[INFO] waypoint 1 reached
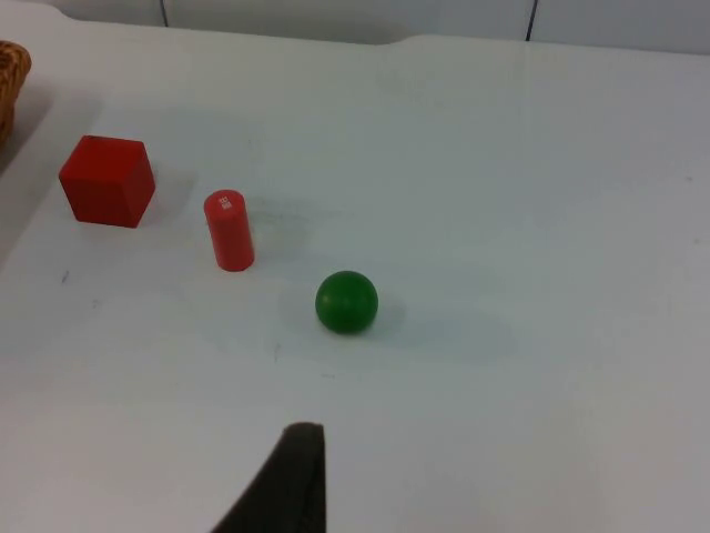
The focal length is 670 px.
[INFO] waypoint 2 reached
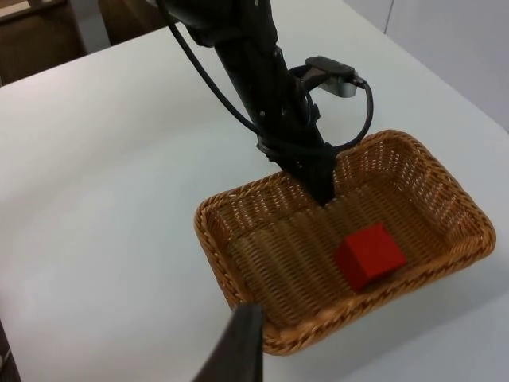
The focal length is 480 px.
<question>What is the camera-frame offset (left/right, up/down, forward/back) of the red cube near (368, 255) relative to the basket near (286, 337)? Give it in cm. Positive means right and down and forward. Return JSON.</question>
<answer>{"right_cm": 8.7, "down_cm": -7.6, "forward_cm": 3.3}</answer>
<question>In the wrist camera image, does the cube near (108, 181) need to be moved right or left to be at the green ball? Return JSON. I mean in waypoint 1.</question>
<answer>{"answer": "right"}</answer>
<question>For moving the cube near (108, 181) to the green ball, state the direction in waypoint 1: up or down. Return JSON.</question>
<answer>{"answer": "down"}</answer>
